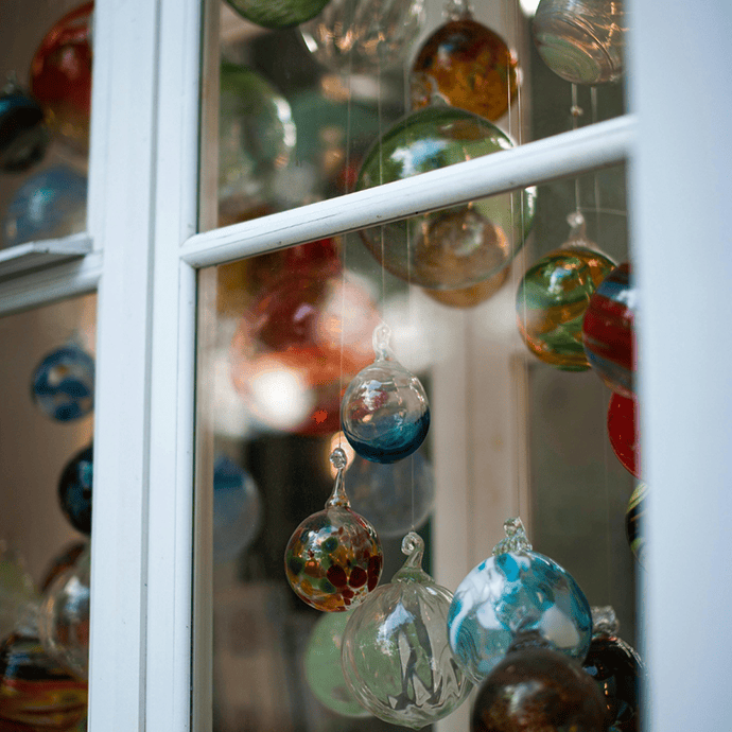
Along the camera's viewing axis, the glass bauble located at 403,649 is 0.73 m out.
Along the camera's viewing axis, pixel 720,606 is 0.59 m out.
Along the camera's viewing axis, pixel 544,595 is 0.68 m out.
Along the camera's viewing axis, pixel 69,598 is 0.96 m out.
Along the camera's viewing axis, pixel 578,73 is 0.82 m out.
